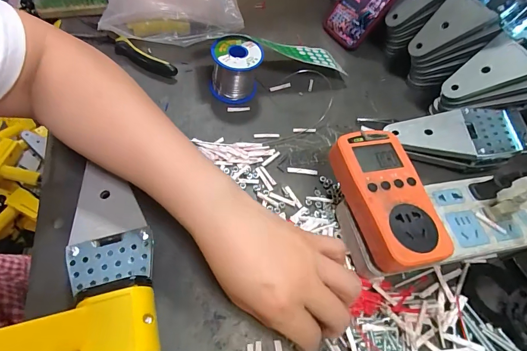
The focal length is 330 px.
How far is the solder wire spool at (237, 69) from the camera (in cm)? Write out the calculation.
Endpoints: (237, 35), (237, 104)
Real span ≈ 9.2 cm
Span in pixels = 104 − 35 = 69 px
Depth = focal length × real span / span in pixels = 330 × 9.2 / 69 = 44.0 cm
